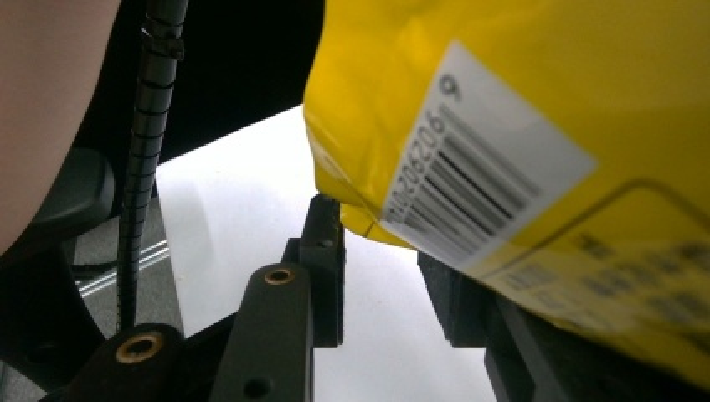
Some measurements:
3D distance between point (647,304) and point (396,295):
0.189 meters
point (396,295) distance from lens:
0.236 meters
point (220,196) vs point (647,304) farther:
point (220,196)
